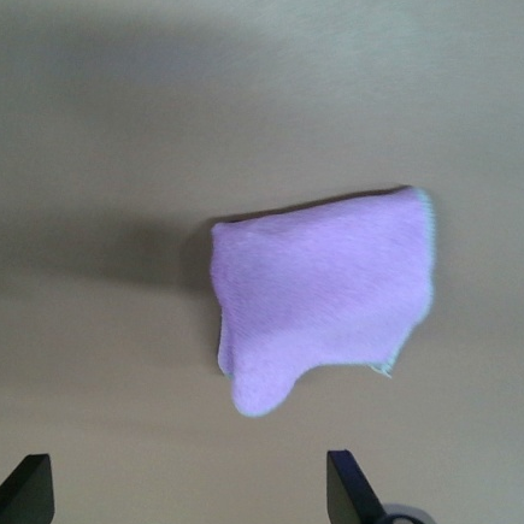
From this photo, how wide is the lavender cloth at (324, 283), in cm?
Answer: I'd estimate 11.3 centimeters.
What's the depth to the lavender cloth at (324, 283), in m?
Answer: It's roughly 0.244 meters from the lens.
